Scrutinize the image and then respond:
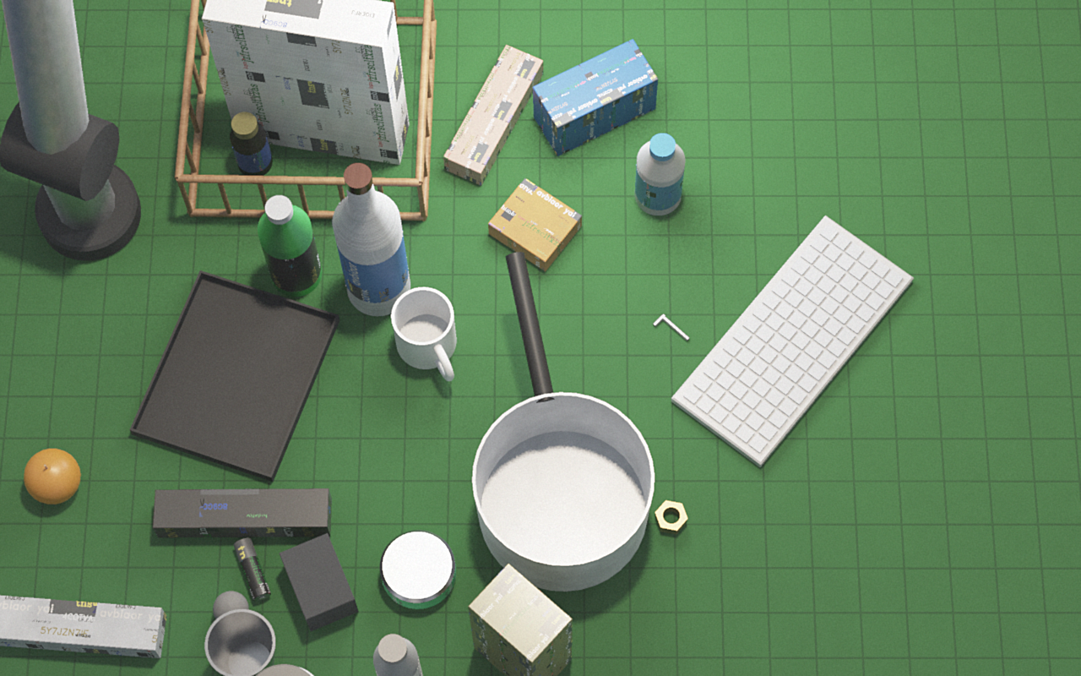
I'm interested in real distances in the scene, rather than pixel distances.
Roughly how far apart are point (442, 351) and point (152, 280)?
37.9 cm

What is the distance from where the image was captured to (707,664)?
8.257 feet

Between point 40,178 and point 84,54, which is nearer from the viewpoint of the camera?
point 40,178

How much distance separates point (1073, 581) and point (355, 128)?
3.230 feet

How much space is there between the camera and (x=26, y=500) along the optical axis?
2595mm

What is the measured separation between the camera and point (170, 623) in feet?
8.332

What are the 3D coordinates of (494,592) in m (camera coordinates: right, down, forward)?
(-0.048, 0.267, 2.367)

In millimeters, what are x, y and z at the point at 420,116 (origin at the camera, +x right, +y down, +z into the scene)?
(-141, -262, 2660)

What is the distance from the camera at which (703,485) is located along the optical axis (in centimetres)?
259.5

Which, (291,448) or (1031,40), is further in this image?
(1031,40)

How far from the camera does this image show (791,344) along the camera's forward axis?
2.645 m

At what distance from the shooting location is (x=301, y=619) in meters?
2.540

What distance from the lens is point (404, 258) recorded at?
2.593 metres

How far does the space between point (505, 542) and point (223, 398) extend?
16.13 inches

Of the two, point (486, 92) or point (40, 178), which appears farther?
point (486, 92)

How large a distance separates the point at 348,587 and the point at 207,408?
0.294 metres

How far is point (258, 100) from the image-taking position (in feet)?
8.721
